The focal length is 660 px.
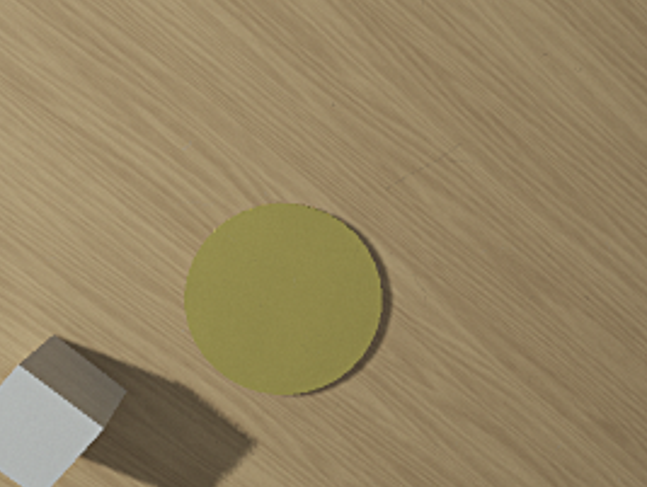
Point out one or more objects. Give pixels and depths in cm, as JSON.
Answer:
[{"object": "cube", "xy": [42, 415], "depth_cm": 30.2}, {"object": "coaster", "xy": [282, 299], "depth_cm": 34.7}]

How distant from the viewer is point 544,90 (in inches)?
13.51

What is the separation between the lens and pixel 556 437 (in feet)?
1.225

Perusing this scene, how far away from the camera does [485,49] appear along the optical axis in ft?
1.110

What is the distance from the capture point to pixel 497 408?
0.368m

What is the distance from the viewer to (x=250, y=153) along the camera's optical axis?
0.339 meters

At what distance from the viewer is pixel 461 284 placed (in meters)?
0.356

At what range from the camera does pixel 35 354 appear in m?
0.315

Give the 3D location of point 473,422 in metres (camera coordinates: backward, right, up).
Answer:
(-0.369, 0.087, -0.104)

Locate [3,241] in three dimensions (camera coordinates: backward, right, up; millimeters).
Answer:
(-337, -162, 0)

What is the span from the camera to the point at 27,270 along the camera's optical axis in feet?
1.116
